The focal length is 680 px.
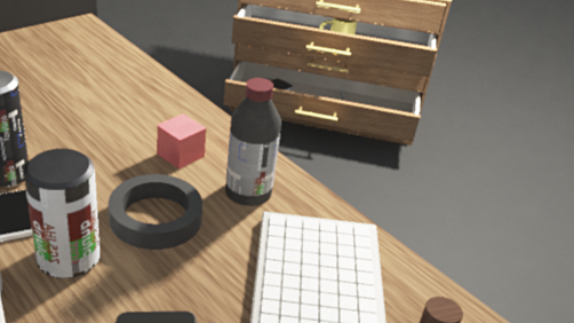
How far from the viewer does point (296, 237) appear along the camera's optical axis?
0.744 metres

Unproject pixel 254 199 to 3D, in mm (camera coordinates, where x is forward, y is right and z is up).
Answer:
(803, -39, -45)

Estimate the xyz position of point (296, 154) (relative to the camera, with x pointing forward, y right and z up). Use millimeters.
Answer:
(2016, 27, 22)

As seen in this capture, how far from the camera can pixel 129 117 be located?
3.078 feet

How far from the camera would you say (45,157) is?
634 mm

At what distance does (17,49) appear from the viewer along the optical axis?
1.068 metres

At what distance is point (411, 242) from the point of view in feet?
5.730

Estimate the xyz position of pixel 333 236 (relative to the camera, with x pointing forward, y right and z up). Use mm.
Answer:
(753, 50, -83)

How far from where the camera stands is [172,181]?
31.04 inches

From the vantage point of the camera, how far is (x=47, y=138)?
87.3 centimetres

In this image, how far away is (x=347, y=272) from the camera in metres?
0.709

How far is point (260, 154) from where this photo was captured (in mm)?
766
